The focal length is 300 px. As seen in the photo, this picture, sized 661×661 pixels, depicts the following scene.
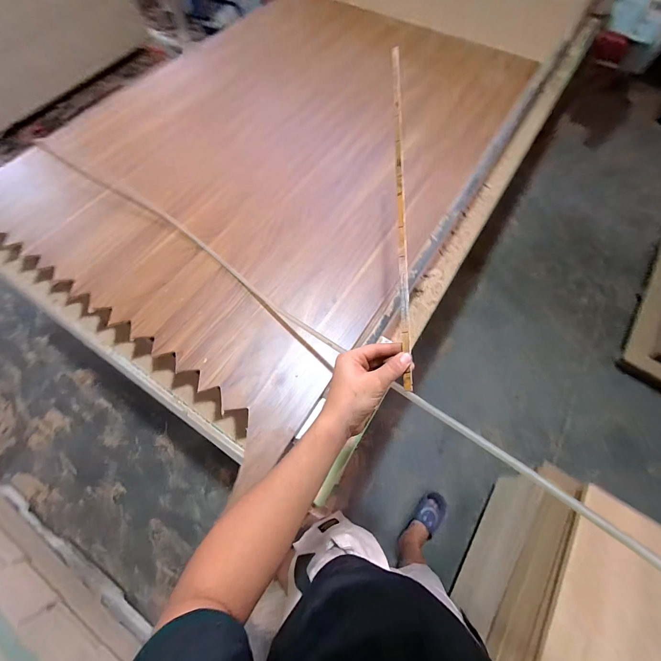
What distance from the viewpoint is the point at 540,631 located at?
0.693 metres

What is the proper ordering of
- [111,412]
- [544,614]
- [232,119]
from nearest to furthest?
[544,614]
[232,119]
[111,412]

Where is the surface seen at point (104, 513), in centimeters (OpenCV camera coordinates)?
(-99.0, 80.4, 131.6)

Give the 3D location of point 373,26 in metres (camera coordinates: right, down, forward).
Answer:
(0.165, -1.158, 1.145)

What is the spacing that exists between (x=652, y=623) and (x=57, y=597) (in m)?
1.599

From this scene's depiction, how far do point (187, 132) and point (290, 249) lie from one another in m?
0.615

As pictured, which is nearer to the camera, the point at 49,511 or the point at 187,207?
the point at 187,207

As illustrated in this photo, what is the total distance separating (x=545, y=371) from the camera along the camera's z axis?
5.332 ft

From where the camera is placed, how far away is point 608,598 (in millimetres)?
672

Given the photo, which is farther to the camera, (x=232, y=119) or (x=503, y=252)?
(x=503, y=252)

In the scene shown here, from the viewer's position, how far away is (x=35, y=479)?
139.4cm

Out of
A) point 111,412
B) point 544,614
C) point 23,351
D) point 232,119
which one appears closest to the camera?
point 544,614

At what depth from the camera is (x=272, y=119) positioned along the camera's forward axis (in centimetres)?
104.0

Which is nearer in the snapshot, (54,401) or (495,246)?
(54,401)

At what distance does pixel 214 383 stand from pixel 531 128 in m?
1.533

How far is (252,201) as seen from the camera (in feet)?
2.978

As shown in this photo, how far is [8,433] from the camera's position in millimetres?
1491

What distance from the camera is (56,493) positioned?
1.351 metres

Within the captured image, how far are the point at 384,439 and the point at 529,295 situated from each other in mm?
1156

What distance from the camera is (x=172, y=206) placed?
0.877m

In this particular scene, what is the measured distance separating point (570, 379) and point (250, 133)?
6.095 ft

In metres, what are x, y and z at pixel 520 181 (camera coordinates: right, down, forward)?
(1.204, -0.949, 1.907)

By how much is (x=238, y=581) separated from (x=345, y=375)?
24.7 cm
